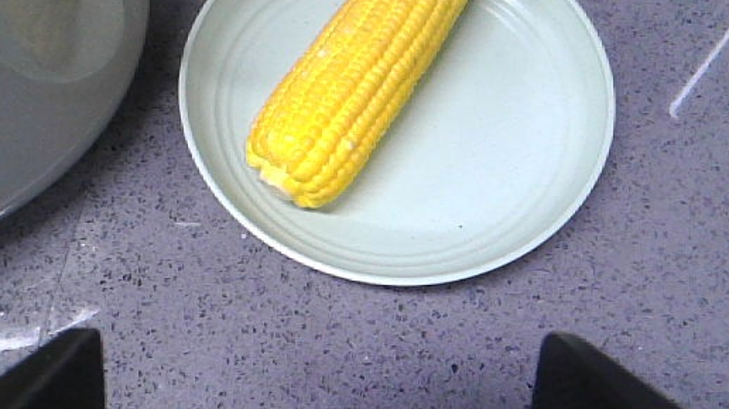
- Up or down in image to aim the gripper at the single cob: up
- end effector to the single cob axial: 200 millimeters
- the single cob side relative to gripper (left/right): right
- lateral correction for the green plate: right
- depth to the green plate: 324 millimeters
